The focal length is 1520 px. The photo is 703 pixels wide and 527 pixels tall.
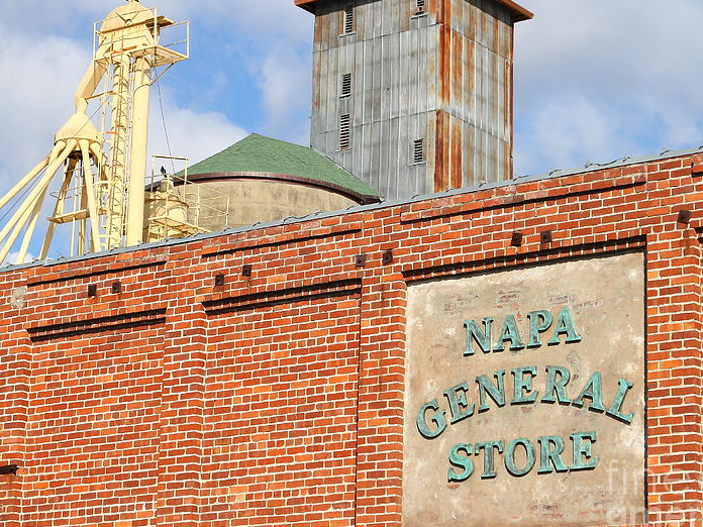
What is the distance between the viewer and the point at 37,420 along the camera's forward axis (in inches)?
818

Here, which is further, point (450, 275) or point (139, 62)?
point (139, 62)

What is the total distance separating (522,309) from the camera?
17223 millimetres

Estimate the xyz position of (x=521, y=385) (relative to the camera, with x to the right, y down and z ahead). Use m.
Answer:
(1.89, 1.35, 16.91)

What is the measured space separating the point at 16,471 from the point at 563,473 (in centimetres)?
803

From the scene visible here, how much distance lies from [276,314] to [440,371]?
2.63m

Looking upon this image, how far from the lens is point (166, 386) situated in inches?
774

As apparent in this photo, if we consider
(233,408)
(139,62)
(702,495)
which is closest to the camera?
(702,495)

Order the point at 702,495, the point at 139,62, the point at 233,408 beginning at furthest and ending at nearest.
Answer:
the point at 139,62 → the point at 233,408 → the point at 702,495

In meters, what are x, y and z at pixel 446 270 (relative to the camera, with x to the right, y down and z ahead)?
(1.12, 0.08, 17.89)

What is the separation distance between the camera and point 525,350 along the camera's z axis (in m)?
17.1

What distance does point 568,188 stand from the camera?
17.2 meters

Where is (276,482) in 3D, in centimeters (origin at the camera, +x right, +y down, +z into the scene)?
(-92, 267, 1853)

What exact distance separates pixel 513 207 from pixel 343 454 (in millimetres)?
3558

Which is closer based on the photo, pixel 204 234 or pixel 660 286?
pixel 660 286

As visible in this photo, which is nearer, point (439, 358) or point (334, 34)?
point (439, 358)

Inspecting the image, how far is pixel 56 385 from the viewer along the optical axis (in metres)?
20.8

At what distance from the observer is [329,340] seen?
1859 centimetres

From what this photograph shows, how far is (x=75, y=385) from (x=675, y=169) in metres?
8.80

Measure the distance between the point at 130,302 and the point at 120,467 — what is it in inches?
87.6

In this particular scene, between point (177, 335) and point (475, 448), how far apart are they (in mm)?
4730

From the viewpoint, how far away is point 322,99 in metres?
43.3

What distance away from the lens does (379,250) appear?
18457 millimetres
